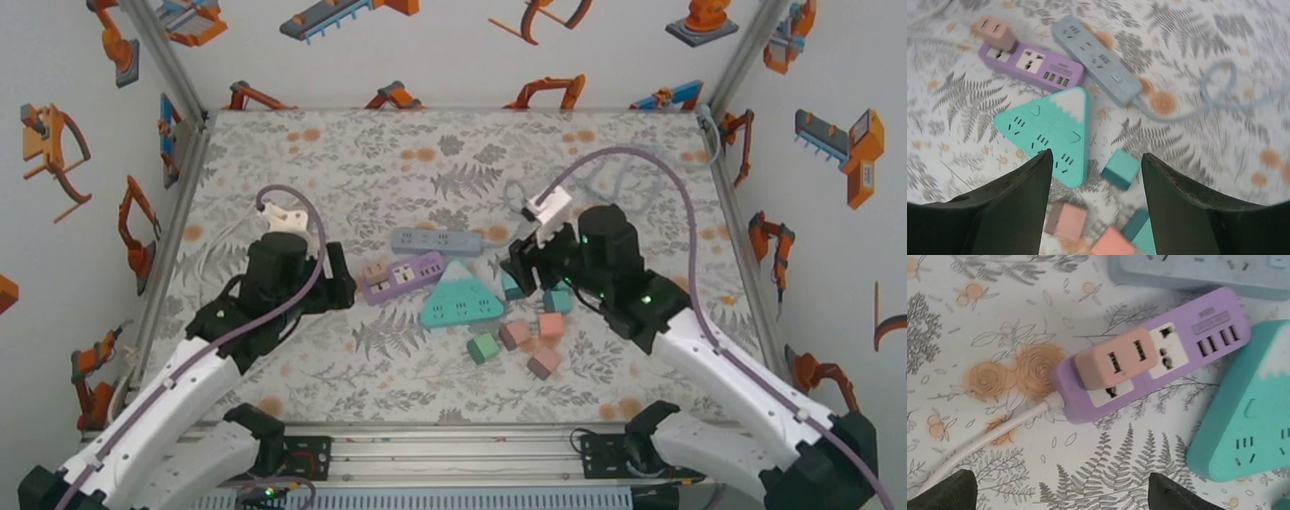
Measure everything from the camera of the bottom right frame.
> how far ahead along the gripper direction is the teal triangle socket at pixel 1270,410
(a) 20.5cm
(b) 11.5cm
b
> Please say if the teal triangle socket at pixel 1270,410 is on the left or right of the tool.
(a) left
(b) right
b
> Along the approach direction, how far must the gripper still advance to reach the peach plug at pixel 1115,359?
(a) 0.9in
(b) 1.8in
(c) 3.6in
c
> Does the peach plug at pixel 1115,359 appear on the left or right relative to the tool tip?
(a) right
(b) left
a
